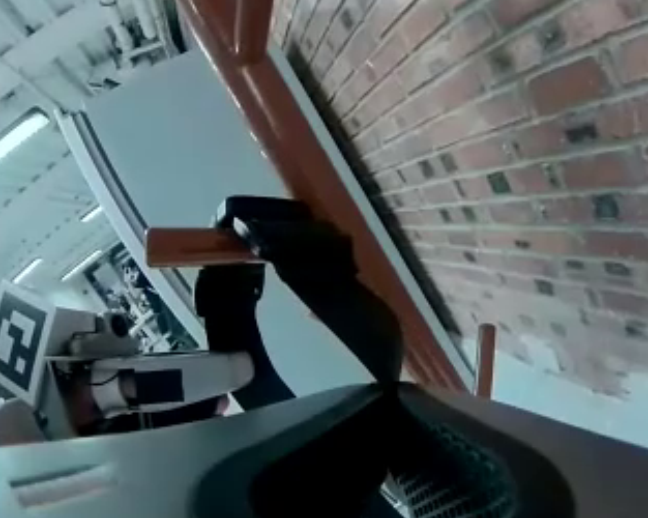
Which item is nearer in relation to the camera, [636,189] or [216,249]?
[216,249]

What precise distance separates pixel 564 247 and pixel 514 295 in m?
0.23

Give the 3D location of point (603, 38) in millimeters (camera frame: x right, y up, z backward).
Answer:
(270, 227, -189)

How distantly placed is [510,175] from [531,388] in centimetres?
74.4

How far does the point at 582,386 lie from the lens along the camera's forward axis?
0.56m

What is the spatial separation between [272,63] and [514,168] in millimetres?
413

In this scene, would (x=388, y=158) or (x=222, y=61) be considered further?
(x=388, y=158)

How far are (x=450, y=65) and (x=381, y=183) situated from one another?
448mm

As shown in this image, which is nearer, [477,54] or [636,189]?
[636,189]

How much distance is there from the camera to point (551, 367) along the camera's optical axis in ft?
2.09

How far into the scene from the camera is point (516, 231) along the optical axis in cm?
48.8

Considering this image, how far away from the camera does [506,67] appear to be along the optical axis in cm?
31.6

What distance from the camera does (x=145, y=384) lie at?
0.18 meters

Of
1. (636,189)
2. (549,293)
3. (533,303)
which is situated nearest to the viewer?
(636,189)

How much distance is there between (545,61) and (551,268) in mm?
355

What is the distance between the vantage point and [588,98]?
24.3 cm

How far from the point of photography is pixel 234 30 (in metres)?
0.14

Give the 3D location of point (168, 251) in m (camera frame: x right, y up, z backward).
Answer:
(-0.067, 0.003, -0.134)

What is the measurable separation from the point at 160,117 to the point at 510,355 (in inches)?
43.42

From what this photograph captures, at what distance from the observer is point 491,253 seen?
592 mm

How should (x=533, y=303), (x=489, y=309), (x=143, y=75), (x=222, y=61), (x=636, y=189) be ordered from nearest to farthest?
(x=222, y=61)
(x=636, y=189)
(x=533, y=303)
(x=143, y=75)
(x=489, y=309)

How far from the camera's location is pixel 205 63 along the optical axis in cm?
66.5

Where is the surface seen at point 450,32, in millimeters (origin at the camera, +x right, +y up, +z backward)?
(165, 326, -354)
